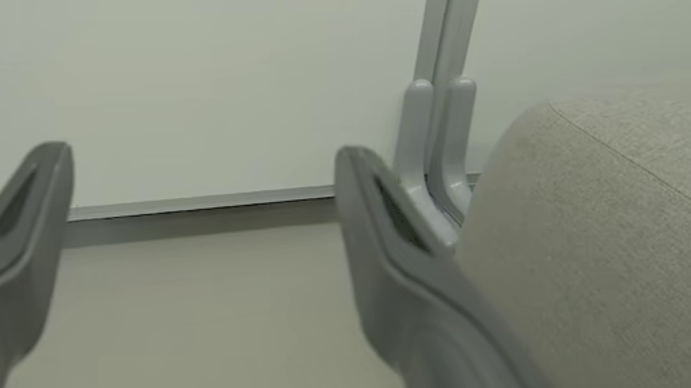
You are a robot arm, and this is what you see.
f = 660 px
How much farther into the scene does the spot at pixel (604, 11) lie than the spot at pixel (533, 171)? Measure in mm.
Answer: about 335 millimeters
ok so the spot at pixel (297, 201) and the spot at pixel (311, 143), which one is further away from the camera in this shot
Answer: the spot at pixel (297, 201)
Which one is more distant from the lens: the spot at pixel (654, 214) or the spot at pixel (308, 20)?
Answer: the spot at pixel (308, 20)
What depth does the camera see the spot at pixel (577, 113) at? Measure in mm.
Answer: about 658 millimeters
